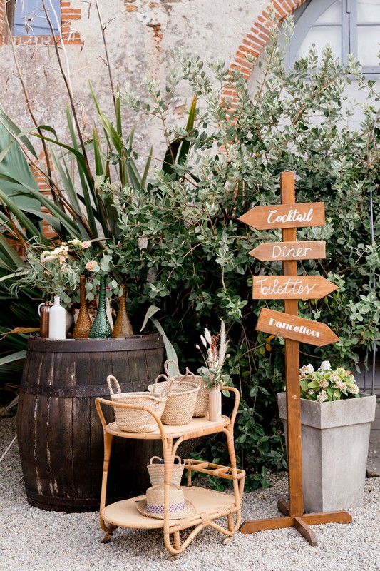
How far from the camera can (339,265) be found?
356 cm

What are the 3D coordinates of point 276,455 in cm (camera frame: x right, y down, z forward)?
(49, 96, 329)

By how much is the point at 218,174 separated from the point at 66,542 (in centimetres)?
197

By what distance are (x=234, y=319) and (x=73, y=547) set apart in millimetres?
1409

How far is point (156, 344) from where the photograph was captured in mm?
3016

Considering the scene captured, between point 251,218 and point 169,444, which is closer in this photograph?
point 169,444

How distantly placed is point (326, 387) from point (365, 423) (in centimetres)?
28

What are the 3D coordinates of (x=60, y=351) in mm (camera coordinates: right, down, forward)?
(-624, 319, 2816)

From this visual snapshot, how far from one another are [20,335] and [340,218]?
2.01m

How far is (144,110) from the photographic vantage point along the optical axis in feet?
10.9

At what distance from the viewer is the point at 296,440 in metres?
2.67

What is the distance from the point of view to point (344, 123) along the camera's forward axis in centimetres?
473

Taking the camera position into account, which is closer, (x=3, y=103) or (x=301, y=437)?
(x=301, y=437)

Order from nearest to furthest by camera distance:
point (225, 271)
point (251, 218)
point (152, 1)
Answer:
1. point (251, 218)
2. point (225, 271)
3. point (152, 1)

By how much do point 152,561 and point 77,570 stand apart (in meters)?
0.29

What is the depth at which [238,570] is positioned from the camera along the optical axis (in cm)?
223

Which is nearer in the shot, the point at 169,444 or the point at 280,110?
the point at 169,444

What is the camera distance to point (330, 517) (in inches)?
106

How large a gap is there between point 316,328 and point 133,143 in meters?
2.77

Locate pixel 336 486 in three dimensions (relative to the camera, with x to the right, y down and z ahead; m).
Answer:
(0.72, 0.98, 2.85)

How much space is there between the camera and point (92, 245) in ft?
11.6

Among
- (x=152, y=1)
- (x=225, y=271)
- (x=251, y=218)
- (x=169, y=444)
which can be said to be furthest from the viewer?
(x=152, y=1)

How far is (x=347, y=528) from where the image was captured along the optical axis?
2.66 metres
